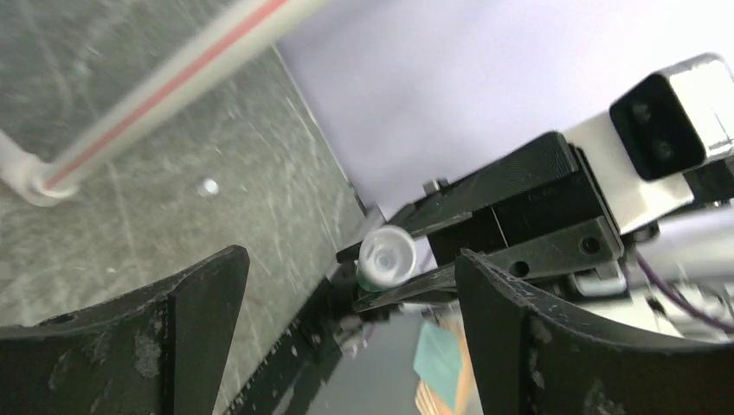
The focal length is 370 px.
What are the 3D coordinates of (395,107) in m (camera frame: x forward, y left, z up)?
(0.766, -0.060, 0.210)

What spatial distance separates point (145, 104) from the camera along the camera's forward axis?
229mm

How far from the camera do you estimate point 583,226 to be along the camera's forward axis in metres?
0.169

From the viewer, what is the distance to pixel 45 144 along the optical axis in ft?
1.256

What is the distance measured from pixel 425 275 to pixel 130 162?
423 mm

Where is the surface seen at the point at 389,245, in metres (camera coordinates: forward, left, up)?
(0.124, -0.008, -0.012)

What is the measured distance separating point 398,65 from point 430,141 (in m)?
0.164

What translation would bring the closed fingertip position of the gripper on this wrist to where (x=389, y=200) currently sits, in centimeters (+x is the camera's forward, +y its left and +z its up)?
(73.6, -6.0, 4.0)

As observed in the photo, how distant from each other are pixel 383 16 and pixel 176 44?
36.1cm

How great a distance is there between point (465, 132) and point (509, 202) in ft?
1.882

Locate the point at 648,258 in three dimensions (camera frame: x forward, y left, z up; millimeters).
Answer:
(781, -597, -102)

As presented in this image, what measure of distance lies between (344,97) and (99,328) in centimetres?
77.2

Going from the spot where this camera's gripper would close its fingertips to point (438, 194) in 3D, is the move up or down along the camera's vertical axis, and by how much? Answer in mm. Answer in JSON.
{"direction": "up", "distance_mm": 27}

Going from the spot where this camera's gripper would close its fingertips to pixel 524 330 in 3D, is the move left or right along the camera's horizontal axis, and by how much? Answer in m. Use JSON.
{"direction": "right", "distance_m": 0.042}

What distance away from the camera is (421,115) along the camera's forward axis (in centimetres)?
75.4

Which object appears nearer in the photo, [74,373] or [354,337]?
[74,373]

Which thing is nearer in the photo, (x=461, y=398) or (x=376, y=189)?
(x=376, y=189)

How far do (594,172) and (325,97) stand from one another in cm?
69.5

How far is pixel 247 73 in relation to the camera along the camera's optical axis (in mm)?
657

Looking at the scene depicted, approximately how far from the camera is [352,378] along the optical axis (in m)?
0.678

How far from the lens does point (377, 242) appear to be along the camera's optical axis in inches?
4.95

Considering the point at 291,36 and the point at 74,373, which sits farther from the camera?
the point at 291,36

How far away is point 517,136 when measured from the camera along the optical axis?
708 mm

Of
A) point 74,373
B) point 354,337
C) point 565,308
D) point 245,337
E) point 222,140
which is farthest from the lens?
point 354,337

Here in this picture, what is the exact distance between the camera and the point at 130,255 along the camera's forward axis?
0.424 metres

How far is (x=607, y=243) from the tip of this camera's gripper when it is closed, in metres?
0.114

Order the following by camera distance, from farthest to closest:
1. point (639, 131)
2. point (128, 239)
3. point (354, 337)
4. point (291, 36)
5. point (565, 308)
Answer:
point (291, 36)
point (354, 337)
point (128, 239)
point (639, 131)
point (565, 308)
